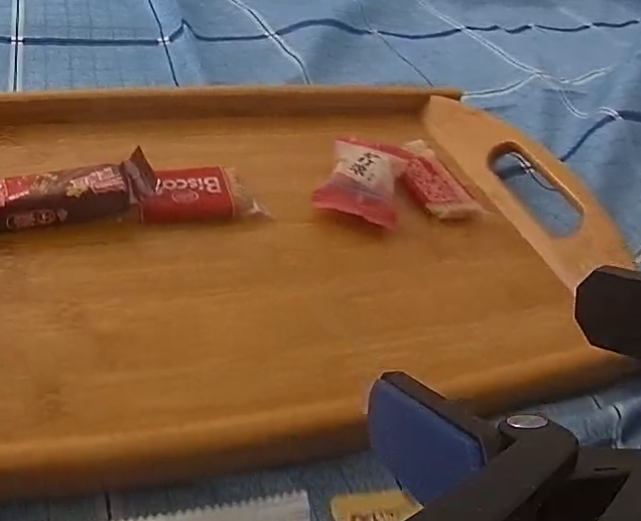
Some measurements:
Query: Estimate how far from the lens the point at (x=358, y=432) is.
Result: I'd estimate 26.4 cm.
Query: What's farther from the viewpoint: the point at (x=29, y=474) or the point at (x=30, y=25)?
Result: The farther one is the point at (x=30, y=25).
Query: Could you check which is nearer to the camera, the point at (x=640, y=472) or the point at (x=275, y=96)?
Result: It's the point at (x=640, y=472).
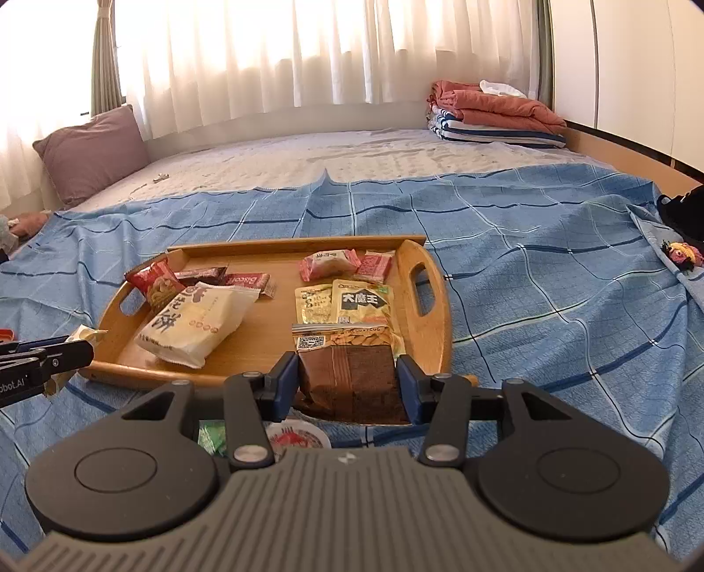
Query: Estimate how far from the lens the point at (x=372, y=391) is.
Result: I'd estimate 12.2 cm.
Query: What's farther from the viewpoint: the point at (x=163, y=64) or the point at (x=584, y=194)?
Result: The farther one is the point at (x=163, y=64).
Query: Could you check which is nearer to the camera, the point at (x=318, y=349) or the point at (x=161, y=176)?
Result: It's the point at (x=318, y=349).
